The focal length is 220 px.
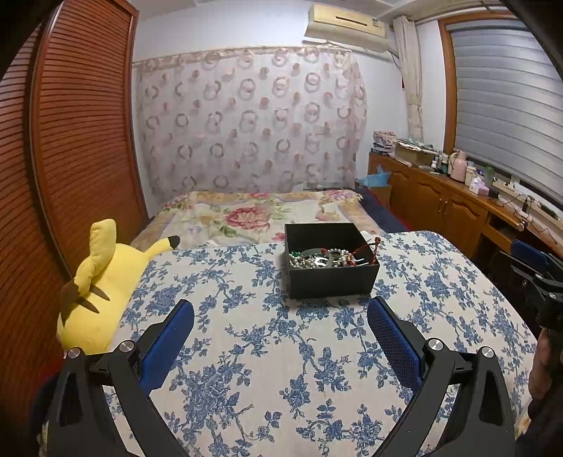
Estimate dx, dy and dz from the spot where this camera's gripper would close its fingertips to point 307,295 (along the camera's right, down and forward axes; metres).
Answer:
(0.036, 0.045, 0.169)

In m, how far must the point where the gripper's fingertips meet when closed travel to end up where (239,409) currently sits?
0.147

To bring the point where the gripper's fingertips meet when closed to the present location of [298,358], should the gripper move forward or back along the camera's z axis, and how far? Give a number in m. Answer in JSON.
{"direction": "forward", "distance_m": 0.091}

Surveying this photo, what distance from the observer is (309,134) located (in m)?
1.955

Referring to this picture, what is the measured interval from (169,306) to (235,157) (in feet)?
6.316

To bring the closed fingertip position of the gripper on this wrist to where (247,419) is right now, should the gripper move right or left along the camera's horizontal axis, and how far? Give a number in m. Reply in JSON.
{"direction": "left", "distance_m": 0.033}

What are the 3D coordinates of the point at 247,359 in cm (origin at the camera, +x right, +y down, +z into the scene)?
(-3.9, 13.8, 22.0)

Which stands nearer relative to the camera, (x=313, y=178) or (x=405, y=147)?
(x=405, y=147)

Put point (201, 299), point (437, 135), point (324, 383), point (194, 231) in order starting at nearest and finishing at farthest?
point (324, 383) → point (201, 299) → point (194, 231) → point (437, 135)

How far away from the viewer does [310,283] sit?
0.286 m

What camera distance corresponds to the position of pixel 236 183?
82.56 inches

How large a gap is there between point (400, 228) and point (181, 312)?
1198 millimetres

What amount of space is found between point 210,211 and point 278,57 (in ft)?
5.317

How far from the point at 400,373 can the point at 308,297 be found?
0.239 meters

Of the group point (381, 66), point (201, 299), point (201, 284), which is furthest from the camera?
point (381, 66)

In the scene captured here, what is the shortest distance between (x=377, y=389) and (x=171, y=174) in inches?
89.71

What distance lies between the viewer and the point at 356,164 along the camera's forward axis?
2202mm

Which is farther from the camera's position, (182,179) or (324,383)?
(182,179)

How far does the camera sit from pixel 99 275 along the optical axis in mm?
424

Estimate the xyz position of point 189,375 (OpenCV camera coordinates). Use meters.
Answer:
(-0.104, 0.155, 0.193)

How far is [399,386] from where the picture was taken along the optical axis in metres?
0.174

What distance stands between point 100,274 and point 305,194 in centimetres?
129.1

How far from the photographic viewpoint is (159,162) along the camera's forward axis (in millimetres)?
1835

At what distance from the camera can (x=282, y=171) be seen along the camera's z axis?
2.108 metres

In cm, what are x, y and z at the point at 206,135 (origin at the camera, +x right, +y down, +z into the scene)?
(-71.7, -98.4, 180.7)

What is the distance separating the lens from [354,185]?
2126 mm

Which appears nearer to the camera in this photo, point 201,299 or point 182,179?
point 201,299
